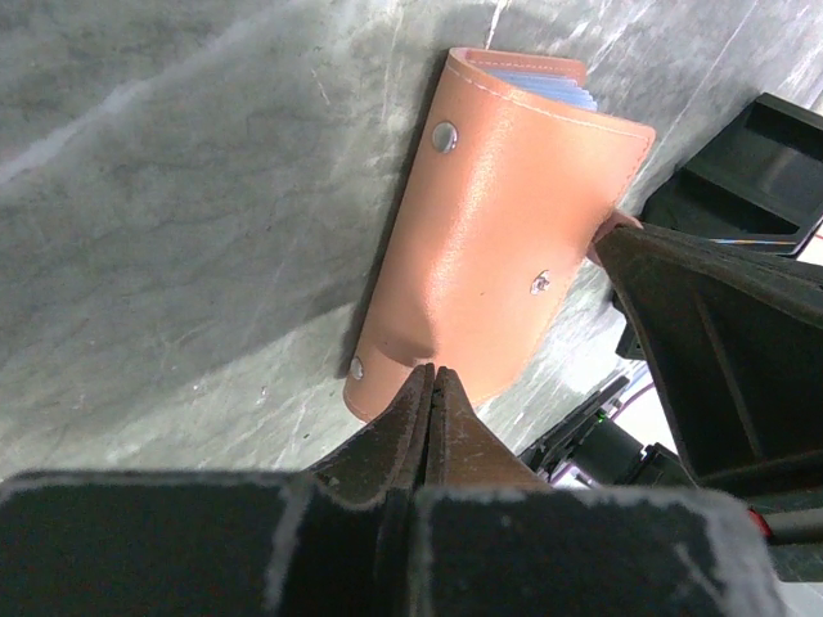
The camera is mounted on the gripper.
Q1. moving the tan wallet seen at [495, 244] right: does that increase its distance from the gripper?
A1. yes

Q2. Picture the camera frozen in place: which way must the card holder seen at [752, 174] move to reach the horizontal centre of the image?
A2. left

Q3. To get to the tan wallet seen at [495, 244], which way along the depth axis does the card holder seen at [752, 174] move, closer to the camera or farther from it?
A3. closer

